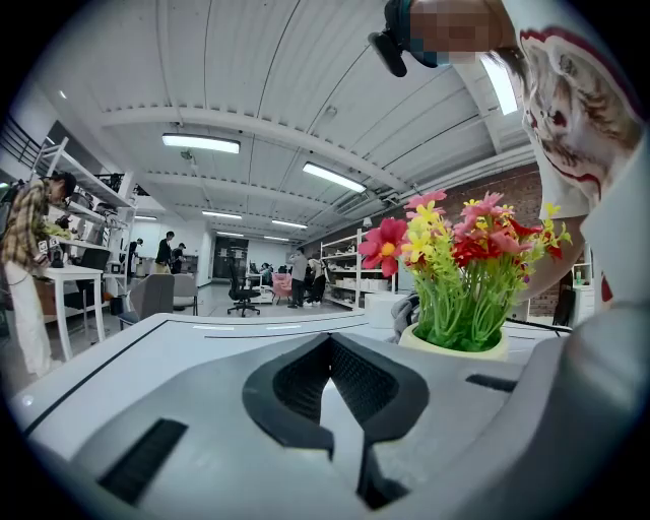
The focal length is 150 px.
> Depth-wise, point (223, 263) or point (399, 130): which comes first? Tell me briefly.
Point (399, 130) is closest.
> which of point (187, 232) and point (269, 307) does the camera see from farther away
Tell me briefly.
Point (187, 232) is further.
> Point (231, 239) is it farther from camera than point (266, 288)? Yes or no?
Yes.
